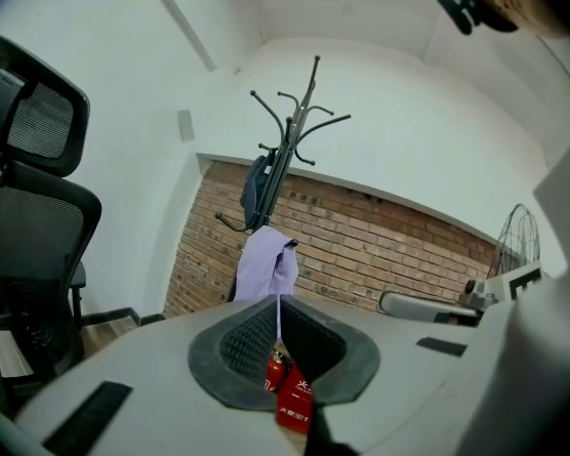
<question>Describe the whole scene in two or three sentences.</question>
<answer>This is a low, wide-angle view of an indoor room with white walls and a section of exposed brick. A black coat rack holding a lavender cloth and a dark item stands near the brick, with a black mesh office chair to the left. Dark gripper fingers and a pale surface fill the foreground, and red items are partly visible behind the gripper.</answer>
<question>From this vantage point, how far off is the black metal coat rack at <296, 130>?</question>
<answer>19.1 inches</answer>
<question>Need the farther of pixel <387, 147> and pixel <237, 177> from the camera.</question>
<answer>pixel <237, 177></answer>
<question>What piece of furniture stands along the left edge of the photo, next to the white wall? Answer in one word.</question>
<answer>Chair</answer>
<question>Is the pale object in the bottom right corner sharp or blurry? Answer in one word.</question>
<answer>Blurry</answer>
